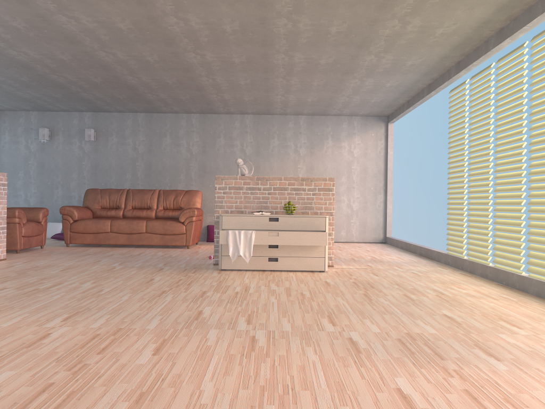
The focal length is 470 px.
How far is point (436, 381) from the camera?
1.98 metres

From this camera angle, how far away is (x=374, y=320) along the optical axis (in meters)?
2.99

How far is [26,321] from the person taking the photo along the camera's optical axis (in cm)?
283

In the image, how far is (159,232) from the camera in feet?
24.5

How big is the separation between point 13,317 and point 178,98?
5.54 m

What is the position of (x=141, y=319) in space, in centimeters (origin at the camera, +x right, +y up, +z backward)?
(-81, -71, -293)

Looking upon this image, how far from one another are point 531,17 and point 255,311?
3415mm

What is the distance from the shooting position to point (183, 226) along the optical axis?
7.46 meters

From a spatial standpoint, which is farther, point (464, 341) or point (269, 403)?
point (464, 341)

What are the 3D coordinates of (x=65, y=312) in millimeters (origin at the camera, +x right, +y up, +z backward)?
(-1358, -706, -3091)

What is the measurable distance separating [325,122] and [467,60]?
3.99 m

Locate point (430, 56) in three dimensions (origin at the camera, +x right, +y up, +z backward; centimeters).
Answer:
(183, 171, -548)

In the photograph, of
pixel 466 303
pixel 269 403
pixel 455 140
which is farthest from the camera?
pixel 455 140

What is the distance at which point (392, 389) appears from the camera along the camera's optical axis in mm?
1875

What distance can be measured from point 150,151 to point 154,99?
146cm

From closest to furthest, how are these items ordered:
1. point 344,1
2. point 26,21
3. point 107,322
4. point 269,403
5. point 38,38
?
point 269,403, point 107,322, point 344,1, point 26,21, point 38,38

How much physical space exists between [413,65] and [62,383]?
5311 mm

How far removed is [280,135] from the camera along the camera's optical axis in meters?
9.21

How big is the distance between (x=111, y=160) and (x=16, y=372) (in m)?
7.68

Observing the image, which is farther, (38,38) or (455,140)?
(455,140)

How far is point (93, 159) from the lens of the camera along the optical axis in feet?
30.3

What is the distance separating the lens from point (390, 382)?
1955mm

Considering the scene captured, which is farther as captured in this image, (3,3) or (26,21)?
(26,21)
